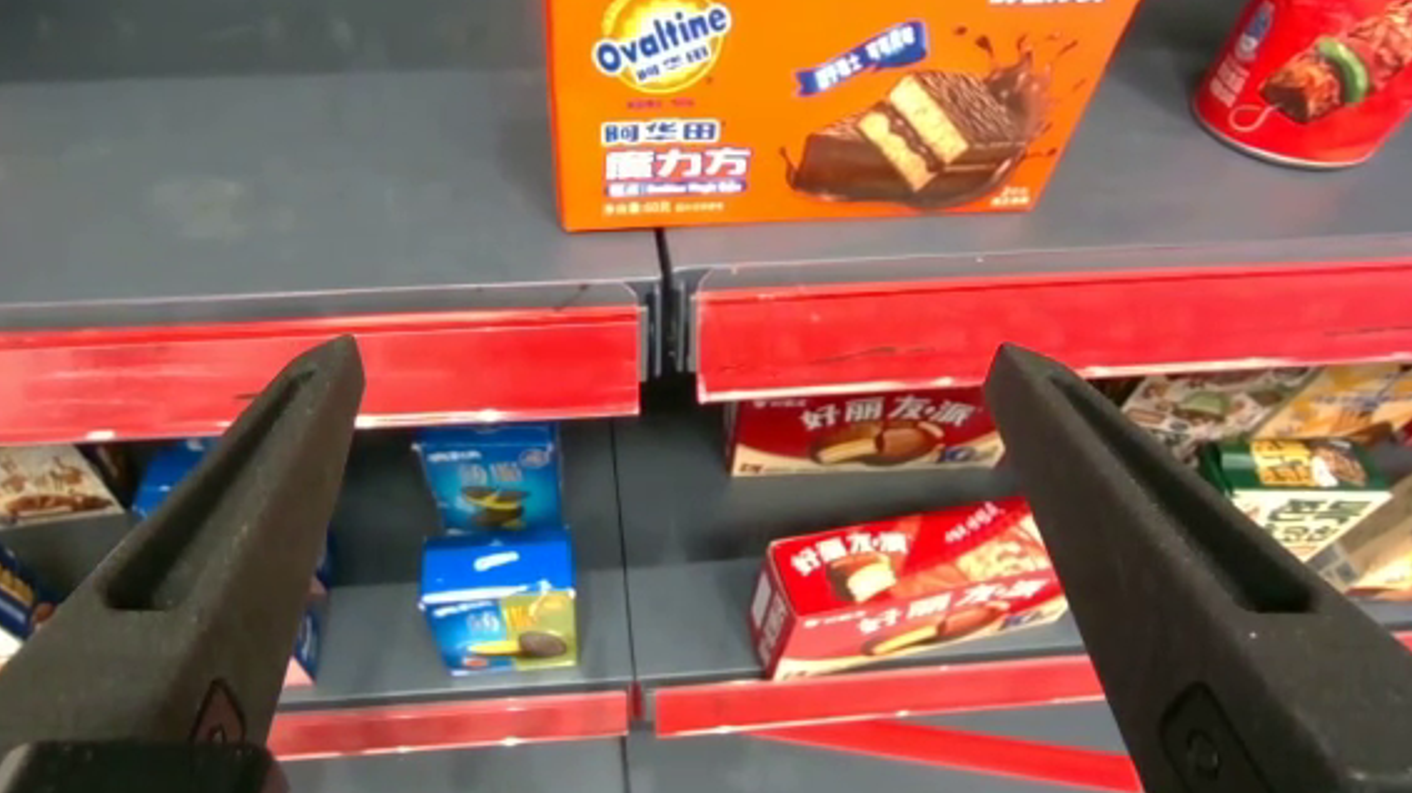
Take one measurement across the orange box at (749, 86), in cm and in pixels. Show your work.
Physical span ~ 17.4 cm
Edges: (552, 86), (1093, 86)
Apparent span = 1093 - 552 = 541 px
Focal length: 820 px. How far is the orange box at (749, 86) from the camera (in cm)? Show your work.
Distance from the camera = focal length * physical span / apparent span = 820 * 17.4 / 541 = 26.4 cm
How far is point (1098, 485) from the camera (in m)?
0.098
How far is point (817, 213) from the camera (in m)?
0.306
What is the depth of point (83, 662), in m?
0.071
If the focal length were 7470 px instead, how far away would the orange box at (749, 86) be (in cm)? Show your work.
Distance from the camera = focal length * physical span / apparent span = 7470 * 17.4 / 541 = 240.3 cm
